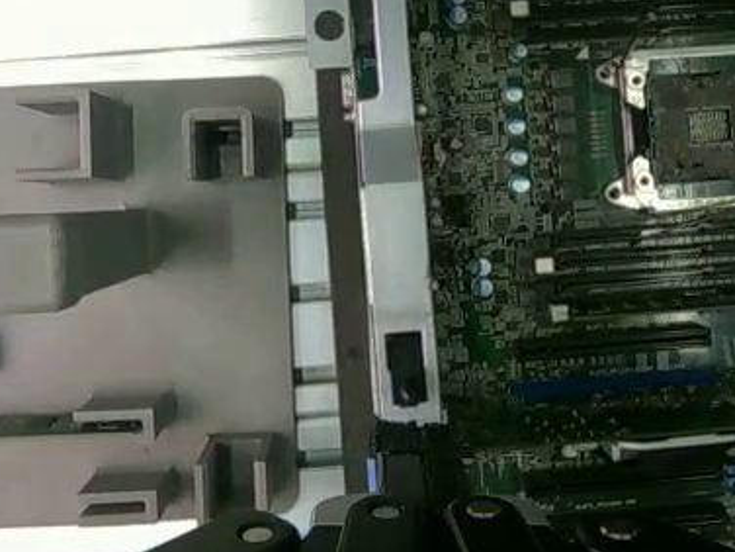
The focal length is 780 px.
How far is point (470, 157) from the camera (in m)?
0.359
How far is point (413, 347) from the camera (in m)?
0.206
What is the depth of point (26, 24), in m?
0.376
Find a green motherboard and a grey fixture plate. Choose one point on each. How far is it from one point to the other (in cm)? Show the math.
Green motherboard: pixel (712, 155), depth: about 35.9 cm
Grey fixture plate: pixel (194, 331), depth: about 36.6 cm
Gap across the image: about 25.6 cm
Depth gap = 36.6 - 35.9 = 0.7 cm
Straight-line distance = sqrt(gap across the image^2 + depth gap^2) = sqrt(25.6^2 + 0.7^2) = 25.6 cm
